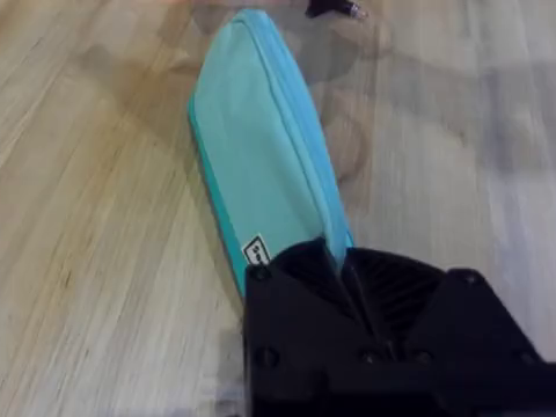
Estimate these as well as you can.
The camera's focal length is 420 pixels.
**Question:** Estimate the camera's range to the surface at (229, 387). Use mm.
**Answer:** 246 mm

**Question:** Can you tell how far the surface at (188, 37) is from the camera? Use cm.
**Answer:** 39.1 cm

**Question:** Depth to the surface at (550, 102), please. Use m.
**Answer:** 0.404 m

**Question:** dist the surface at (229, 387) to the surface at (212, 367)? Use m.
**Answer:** 0.015 m

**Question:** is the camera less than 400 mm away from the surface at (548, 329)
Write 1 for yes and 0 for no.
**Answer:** 1

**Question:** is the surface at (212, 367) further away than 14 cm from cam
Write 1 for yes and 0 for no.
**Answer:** 1

